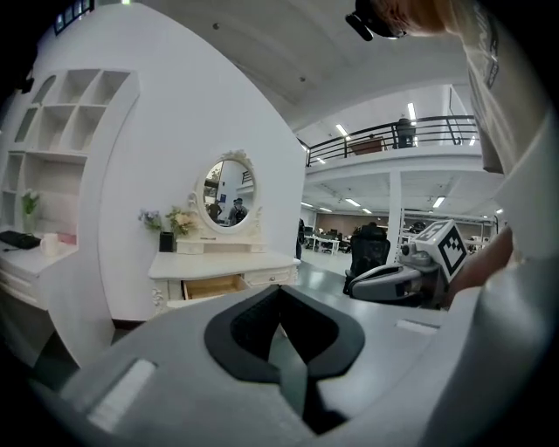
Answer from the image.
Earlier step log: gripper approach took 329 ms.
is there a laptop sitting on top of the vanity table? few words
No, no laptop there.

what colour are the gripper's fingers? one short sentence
The gripper's fingers are black.

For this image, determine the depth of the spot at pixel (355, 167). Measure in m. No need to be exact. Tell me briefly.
About 3.0 m.

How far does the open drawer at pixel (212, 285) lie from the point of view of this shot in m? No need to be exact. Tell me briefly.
About 0.7 m from the camera.

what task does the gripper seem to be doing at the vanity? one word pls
Tidying

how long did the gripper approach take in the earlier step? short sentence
The gripper approach took 329 ms.

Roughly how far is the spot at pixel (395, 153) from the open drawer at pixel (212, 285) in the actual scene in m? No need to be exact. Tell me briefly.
roughly 3.9 m

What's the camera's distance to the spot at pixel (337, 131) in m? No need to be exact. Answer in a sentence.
Its depth is about 4.8 m.

